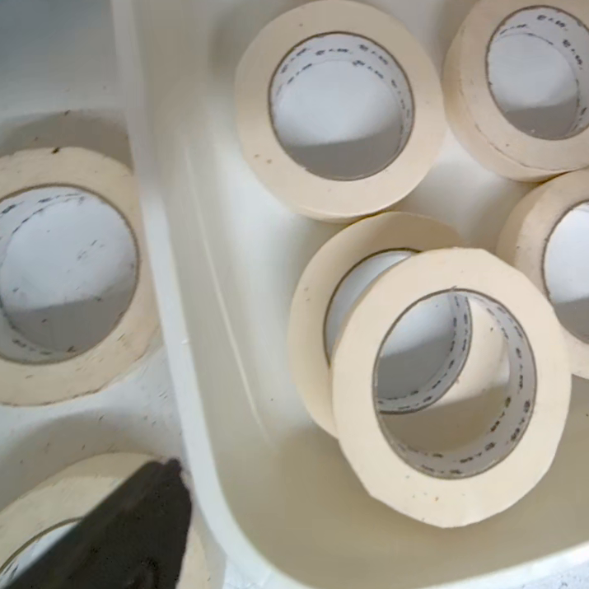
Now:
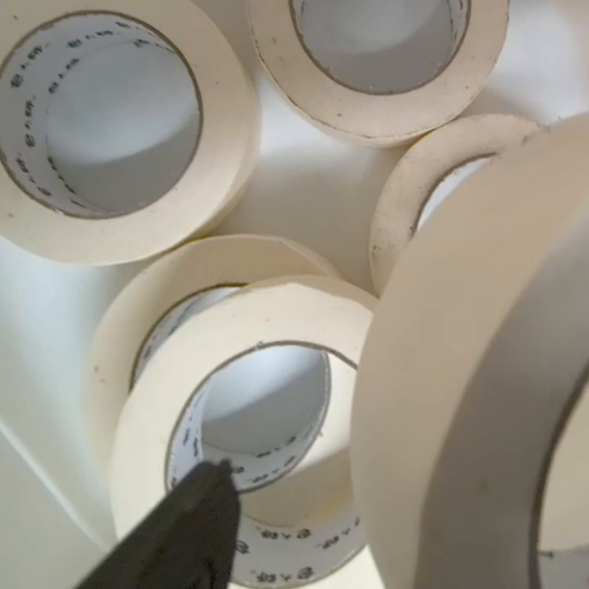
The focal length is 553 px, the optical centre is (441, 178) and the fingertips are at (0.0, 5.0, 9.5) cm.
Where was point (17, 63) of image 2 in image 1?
[291, 55]
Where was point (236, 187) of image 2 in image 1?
[421, 181]
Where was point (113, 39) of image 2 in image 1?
[343, 56]
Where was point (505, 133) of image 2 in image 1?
out of view
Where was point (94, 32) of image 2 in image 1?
[337, 48]
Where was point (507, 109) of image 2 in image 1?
out of view
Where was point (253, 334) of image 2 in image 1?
[450, 280]
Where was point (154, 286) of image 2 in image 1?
[361, 237]
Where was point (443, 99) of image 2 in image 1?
[580, 151]
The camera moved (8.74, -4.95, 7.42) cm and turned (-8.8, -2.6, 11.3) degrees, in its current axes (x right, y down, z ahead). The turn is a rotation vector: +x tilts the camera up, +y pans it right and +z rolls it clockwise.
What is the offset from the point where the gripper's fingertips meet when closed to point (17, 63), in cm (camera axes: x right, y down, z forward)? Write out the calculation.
In image 1: (291, 55)
Lens distortion: small
With the camera's turn undone = (291, 55) rotated by (8.8, 2.6, -11.3) degrees = (281, -4)
Shift in x = 281 − 17 = 264 px
Pixels from centre = 281 − 441 = -160 px
Depth = (focal length × move right − pixels from centre × move ahead) ÷ shift = (553 × 8.74 − (-160) × 7.42) ÷ 264 = (4833.22 − (-1187.2)) ÷ 264 = 6020.42 ÷ 264 = 22.8 cm
Right of the camera ≈ -17.5 cm
Down from the camera ≈ -4.5 cm
Offset = (right, down, depth) − fingertips = (-17.5, -4.5, 22.8) − (0.0, 5.0, 9.5) = (-17.5, -9.5, 13.3) cm
Between the fingers? no
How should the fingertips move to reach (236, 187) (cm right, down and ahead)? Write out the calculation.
In image 1: (421, 181)
Lens distortion: small
With the camera's turn undone = (421, 181) rotated by (8.8, 2.6, -11.3) degrees = (438, 97)
Shift in x = 438 − 236 = 202 px
Pixels from centre = 438 − 441 = -3 px
Depth = (focal length × move right − pixels from centre × move ahead) ÷ shift = (553 × 8.74 − (-3) × 7.42) ÷ 202 = (4833.22 − (-22.26)) ÷ 202 = 4855.48 ÷ 202 = 24.0 cm
Right of the camera = (x − centre x) × depth ÷ focal length = (236 − 441) × 24.0 ÷ 553 = -8.9 cm
Down from the camera = (y − centre y) × depth ÷ focal length = (187 − 178) × 24.0 ÷ 553 = 0.4 cm
Offset = (right, down, depth) − fingertips = (-8.9, 0.4, 24.0) − (0.0, 5.0, 9.5) = (-8.9, -4.6, 14.5) cm
Between the fingers? no
